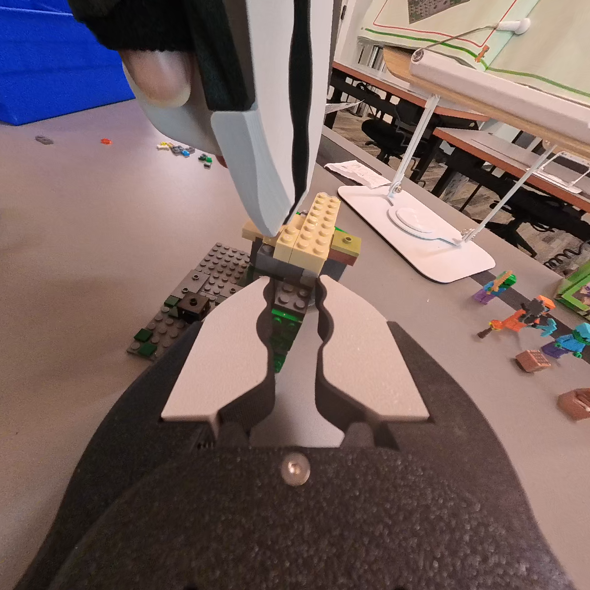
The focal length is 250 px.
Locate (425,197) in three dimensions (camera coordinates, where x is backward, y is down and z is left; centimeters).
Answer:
(-48.6, -19.2, -25.7)

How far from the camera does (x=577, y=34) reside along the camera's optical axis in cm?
21.5

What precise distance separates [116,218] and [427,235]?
38.5cm

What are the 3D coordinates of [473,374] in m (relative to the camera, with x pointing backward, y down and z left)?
(-0.218, 0.070, -0.157)

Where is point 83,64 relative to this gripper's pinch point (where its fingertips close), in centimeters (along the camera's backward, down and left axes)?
(-19.9, -31.1, 29.3)

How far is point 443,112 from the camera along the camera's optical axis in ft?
4.51

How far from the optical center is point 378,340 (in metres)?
0.09

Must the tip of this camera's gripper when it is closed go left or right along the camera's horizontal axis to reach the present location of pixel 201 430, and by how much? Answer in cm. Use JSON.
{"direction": "left", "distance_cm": 2.3}

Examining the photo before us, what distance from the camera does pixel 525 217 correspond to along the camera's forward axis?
65.96 inches

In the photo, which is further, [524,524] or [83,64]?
[83,64]

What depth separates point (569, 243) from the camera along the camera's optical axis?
261.6cm

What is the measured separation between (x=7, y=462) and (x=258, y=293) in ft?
0.46

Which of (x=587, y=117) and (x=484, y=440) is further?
(x=587, y=117)

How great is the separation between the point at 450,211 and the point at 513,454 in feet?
1.39

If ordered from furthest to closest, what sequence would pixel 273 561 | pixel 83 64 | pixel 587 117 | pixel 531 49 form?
pixel 83 64
pixel 531 49
pixel 587 117
pixel 273 561

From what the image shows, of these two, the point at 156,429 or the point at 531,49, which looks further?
the point at 531,49

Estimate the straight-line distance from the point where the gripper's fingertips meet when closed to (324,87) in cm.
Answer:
8.9

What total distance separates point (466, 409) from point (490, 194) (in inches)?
165.55

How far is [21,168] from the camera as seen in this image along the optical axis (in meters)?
0.25

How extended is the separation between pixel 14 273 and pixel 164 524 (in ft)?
0.75

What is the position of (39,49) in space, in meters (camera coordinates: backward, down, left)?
(-0.289, -0.287, 0.299)

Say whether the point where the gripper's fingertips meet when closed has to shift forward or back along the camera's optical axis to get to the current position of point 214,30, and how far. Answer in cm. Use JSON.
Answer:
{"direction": "back", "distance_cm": 9.0}

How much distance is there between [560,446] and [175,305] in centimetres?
31.3

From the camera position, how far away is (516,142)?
12.541ft

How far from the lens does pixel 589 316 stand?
0.32 meters

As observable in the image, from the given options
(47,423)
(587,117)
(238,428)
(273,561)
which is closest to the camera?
(273,561)

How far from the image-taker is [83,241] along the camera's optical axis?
8.25 inches
